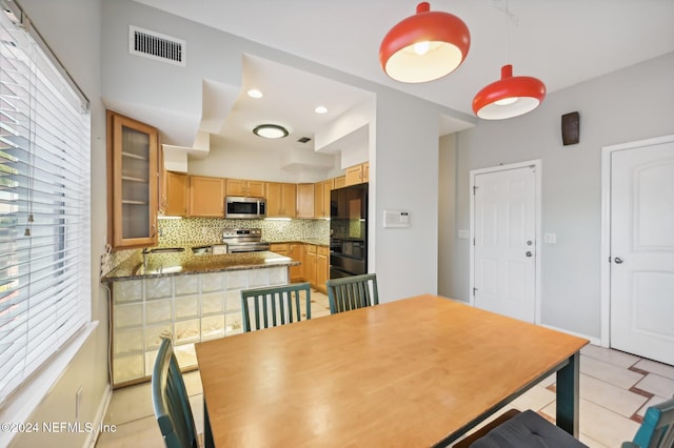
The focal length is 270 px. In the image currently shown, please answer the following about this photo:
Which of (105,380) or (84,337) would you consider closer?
(84,337)

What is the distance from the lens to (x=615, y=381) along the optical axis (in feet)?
7.19

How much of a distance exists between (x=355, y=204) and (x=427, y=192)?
92 cm

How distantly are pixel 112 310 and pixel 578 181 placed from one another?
15.0ft

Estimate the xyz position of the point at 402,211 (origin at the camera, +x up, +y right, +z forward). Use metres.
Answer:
(0.14, 0.77, 3.15)

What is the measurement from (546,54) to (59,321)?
13.2 feet

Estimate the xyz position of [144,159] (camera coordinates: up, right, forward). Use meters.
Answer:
(0.54, -1.59, 2.23)

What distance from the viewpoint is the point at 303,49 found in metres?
2.42

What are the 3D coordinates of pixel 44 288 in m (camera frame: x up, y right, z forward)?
(-0.28, -1.26, 1.16)

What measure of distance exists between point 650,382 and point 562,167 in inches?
83.4

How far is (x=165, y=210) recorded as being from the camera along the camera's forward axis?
4.50 metres

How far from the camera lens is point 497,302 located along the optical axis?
3.63 m

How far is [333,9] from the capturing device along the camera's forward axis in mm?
1950

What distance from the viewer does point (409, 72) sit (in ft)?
4.28

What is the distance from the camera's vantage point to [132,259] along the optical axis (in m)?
2.93

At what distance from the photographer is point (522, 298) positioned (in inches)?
133

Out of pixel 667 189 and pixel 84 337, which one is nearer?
pixel 84 337

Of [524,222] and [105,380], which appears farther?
[524,222]

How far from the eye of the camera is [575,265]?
9.77ft

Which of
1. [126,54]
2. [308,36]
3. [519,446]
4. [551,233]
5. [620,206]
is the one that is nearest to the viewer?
[519,446]

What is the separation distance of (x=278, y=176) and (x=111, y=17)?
4136mm

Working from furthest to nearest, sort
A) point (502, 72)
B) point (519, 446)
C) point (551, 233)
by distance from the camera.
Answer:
1. point (551, 233)
2. point (502, 72)
3. point (519, 446)

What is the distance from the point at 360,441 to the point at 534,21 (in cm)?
290
